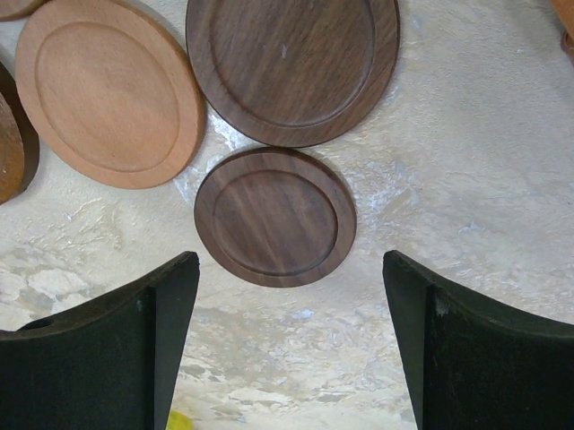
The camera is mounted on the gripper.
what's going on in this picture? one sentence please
a few flat, rounded wooden pieces that look like coasters or plates lie on a pale, mottled surface, with two black gripper fingers at the bottom.
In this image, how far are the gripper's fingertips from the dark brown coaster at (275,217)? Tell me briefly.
4.7 centimetres, roughly.
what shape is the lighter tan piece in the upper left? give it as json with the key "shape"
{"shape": "oval"}
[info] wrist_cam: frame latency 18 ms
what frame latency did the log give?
the frame latency was 18 ms.
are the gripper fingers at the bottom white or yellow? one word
black
